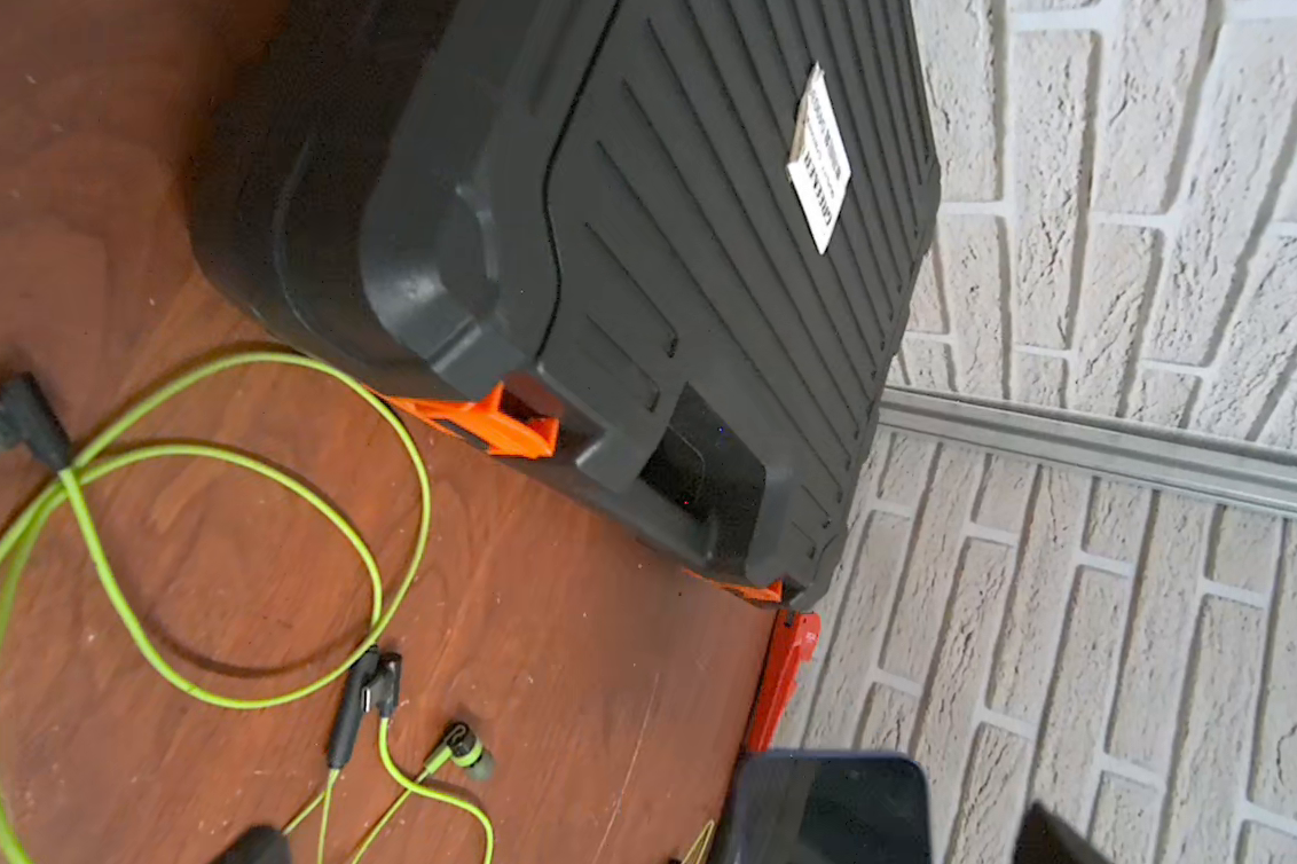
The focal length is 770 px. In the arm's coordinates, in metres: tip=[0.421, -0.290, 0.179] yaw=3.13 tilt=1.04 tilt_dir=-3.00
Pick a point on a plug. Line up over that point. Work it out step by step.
Plug: pixel (14, 421)
Going straight down, the gripper lands at: (67, 530)
Gap right in the image ≈ -0.003 m
Gap up in the image ≈ 0.025 m
Image right, in the arm's axes = (cos(yaw), sin(yaw)) = (cos(3.13), sin(3.13)) = (-1.000, 0.012)
Image up, in the arm's axes = (-sin(yaw), cos(yaw)) = (-0.012, -1.000)
Move = gap right × image right + gap up × image up = -0.003 × (-1.000, 0.012) + 0.025 × (-0.012, -1.000) = (0.003, -0.025) m
Goal = tip + move = (0.421, -0.290) + (0.003, -0.025) = (0.424, -0.315) m
Distance to move = √(0.003² + (-0.025)²) = 0.025 m
Lined up already (within 0.02 m)? 0.025 ≥ 0.02, so no
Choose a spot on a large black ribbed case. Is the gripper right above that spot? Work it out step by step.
Large black ribbed case: pixel (495, 196)
Going straight down, the gripper lands at: (67, 530)
Gap right in the image ≈ 0.061 m
Gap up in the image ≈ 0.064 m
Image right, in the arm's axes = (cos(yaw), sin(yaw)) = (cos(3.13), sin(3.13)) = (-1.000, 0.012)
Image up, in the arm's axes = (-sin(yaw), cos(yaw)) = (-0.012, -1.000)
Move = gap right × image right + gap up × image up = 0.061 × (-1.000, 0.012) + 0.064 × (-0.012, -1.000) = (-0.062, -0.063) m
Goal = tip + move = (0.421, -0.290) + (-0.062, -0.063) = (0.359, -0.353) m
Distance to move = √((-0.062)² + (-0.063)²) = 0.088 m
Lined up (within 0.02 m)? 0.088 ≥ 0.02, so no
